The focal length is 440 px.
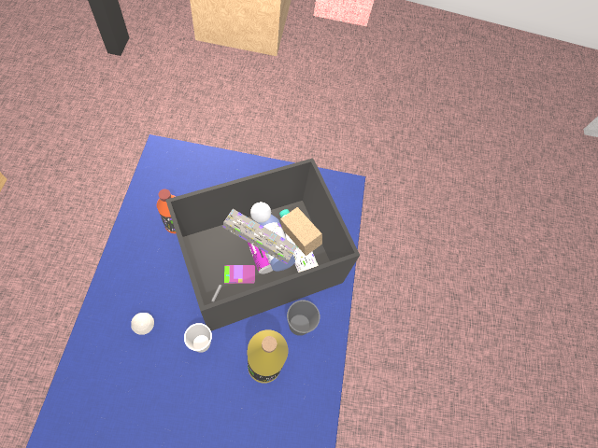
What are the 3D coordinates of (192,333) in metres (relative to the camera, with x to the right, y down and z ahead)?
(-0.273, 0.282, 1.122)

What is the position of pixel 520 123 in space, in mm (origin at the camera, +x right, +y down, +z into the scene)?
(1327, -601, 2610)

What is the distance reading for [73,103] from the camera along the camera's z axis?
7.700 feet

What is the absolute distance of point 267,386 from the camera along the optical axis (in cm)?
112.5

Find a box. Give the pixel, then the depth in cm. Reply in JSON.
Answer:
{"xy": [259, 236], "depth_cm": 111.5}

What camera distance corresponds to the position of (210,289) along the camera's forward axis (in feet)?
3.99

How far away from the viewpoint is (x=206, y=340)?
1.16 meters

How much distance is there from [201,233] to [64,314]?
994 mm

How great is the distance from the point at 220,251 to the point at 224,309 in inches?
10.64

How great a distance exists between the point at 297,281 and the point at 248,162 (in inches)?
20.18

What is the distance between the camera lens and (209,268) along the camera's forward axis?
48.95 inches

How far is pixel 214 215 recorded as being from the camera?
48.48 inches

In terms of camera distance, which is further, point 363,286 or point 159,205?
point 363,286

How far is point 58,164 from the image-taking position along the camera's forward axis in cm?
217.8

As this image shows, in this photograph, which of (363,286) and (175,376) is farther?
(363,286)

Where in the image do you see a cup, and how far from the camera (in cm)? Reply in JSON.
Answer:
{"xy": [198, 337], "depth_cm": 115.7}

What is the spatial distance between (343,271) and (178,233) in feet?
1.41

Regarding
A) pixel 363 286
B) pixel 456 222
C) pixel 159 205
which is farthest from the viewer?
pixel 456 222

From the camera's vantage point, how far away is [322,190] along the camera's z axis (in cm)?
115.7

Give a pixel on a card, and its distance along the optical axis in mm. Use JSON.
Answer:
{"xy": [239, 273], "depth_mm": 1244}
